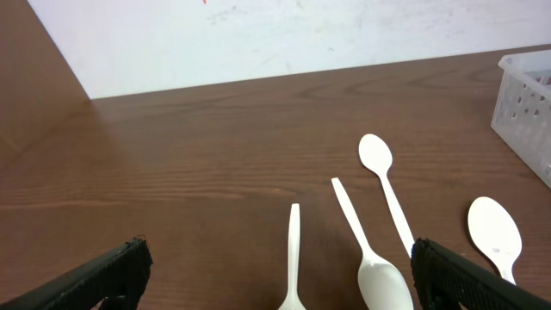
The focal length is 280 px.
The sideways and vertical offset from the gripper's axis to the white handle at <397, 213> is 12.2 cm right and 10.6 cm down.
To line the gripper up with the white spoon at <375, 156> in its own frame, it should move 12.2 cm right and 8.2 cm down.
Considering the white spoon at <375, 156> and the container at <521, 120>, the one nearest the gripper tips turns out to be the white spoon.
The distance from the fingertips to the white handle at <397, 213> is 22.6 cm.
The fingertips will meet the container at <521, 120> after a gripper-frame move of 26.6 cm right, 2.7 cm down and 21.8 cm forward.
